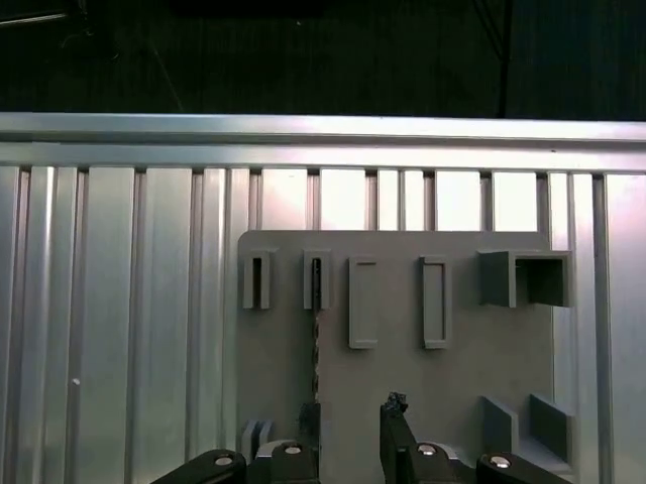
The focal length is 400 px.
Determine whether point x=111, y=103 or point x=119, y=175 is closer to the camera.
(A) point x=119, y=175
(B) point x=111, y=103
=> (A)
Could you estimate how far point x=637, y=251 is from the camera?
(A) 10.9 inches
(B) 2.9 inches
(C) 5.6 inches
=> (A)
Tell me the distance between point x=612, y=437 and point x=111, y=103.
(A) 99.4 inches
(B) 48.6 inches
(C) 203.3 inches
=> (B)
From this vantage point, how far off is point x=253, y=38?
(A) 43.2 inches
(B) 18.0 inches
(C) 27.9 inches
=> (A)
